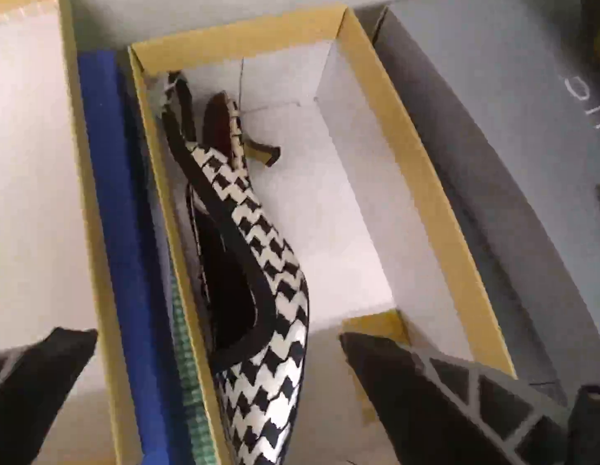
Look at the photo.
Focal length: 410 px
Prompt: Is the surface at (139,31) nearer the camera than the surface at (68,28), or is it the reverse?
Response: The surface at (68,28) is closest.

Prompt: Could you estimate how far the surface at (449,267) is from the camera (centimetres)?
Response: About 23 cm.

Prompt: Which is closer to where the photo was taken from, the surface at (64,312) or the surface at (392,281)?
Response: The surface at (64,312) is closest.

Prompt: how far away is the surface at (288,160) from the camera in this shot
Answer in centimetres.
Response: 32 cm, roughly.

